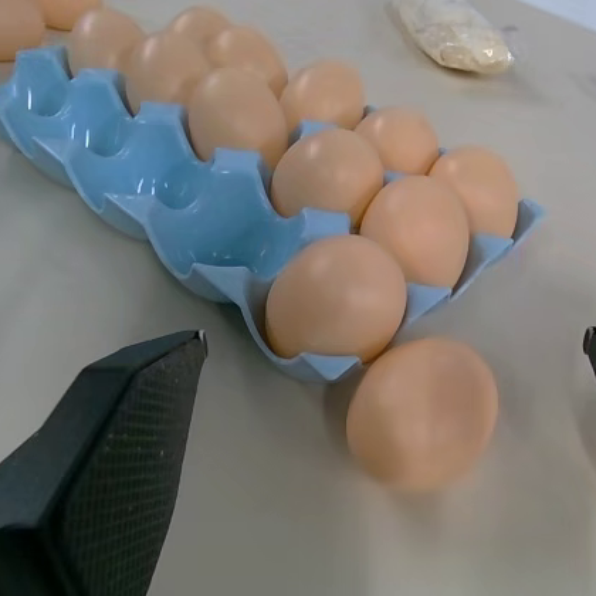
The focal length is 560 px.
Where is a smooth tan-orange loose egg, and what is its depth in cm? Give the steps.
Location: (420, 410)
Edges: (360, 381), (486, 444)
Apparent size = sqrt((486 - 360)^2 + (444 - 381)^2) = 141 px
True size ≈ 3.8 cm
Depth = focal length * true size / apparent size = 560 * 3.8 / 141 = 15.1 cm
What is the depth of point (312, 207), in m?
0.215
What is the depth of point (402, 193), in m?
0.207
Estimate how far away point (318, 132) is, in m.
0.218
